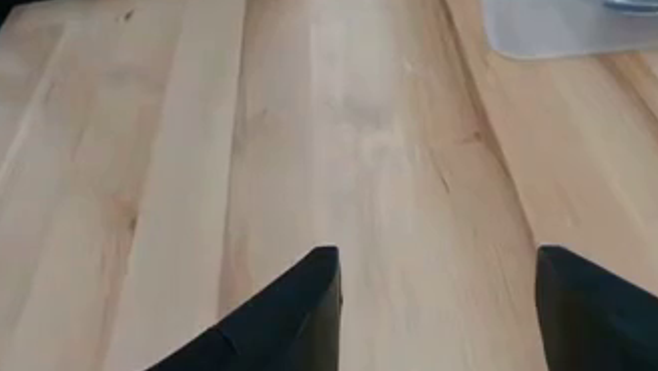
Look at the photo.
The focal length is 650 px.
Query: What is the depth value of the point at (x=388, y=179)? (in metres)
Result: Its depth is about 0.321 m.
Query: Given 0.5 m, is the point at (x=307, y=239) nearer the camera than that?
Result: yes
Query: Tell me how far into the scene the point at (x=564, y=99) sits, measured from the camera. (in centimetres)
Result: Around 33.5 cm.
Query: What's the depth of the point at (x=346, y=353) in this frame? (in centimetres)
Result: Somewhere near 26.0 cm.
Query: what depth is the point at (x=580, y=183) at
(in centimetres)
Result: It's roughly 29.4 cm from the lens.
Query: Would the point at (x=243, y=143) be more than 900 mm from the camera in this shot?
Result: no
